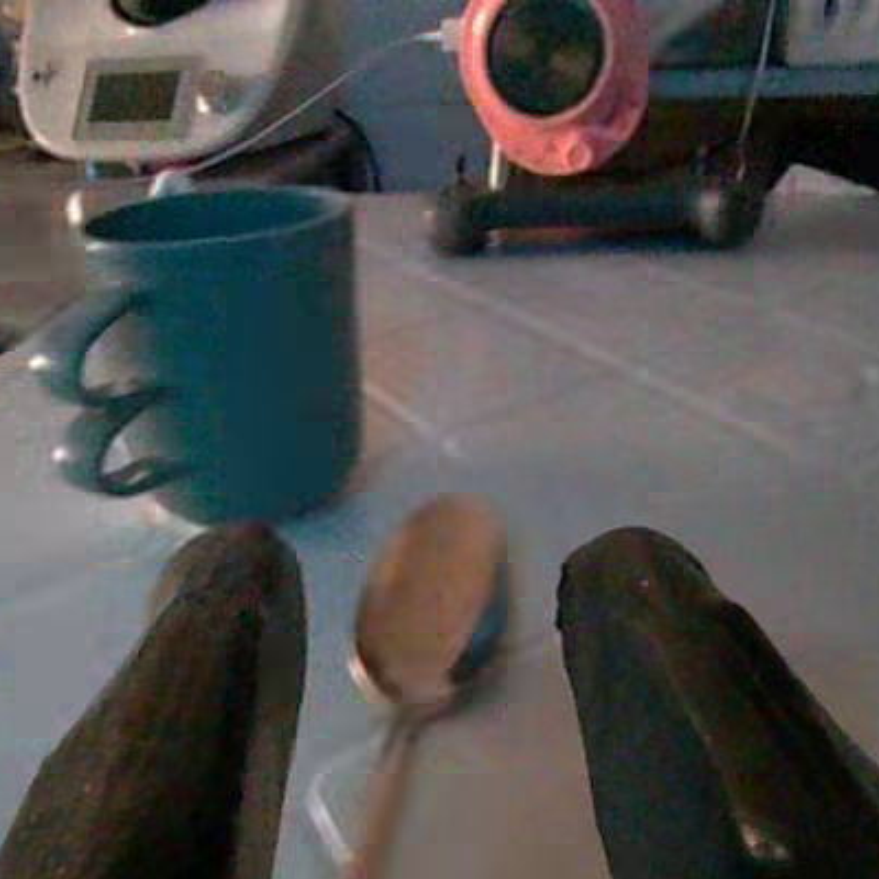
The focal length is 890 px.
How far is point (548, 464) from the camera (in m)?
0.308
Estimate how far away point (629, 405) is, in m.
0.345
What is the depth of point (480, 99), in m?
0.619
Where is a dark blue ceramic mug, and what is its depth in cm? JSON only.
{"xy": [225, 354], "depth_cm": 23.0}
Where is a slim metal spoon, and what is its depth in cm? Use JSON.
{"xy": [412, 662], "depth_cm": 20.1}
